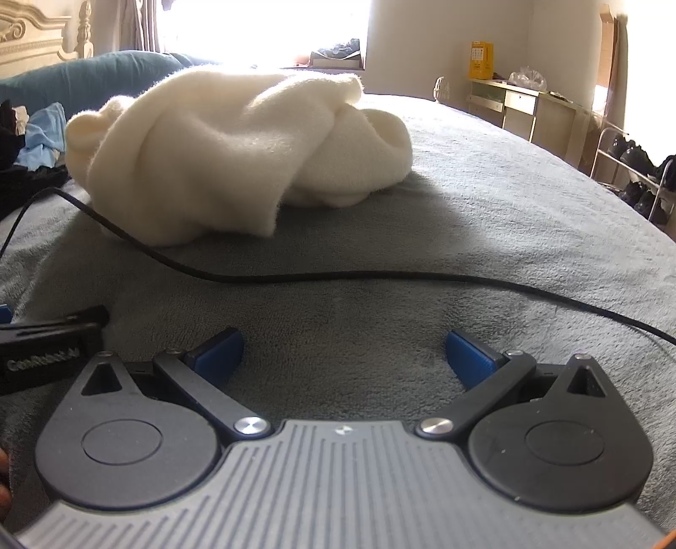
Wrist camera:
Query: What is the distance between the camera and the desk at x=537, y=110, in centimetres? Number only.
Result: 106.7
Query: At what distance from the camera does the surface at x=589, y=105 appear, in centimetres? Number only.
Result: 114.2
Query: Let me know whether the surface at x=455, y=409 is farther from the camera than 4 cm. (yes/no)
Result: yes
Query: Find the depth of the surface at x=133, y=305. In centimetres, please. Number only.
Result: 14.5
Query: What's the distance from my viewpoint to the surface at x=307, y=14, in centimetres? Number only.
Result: 172.0
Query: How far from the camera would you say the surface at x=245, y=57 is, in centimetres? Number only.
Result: 186.8
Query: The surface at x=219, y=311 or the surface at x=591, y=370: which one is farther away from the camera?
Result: surface at x=219, y=311
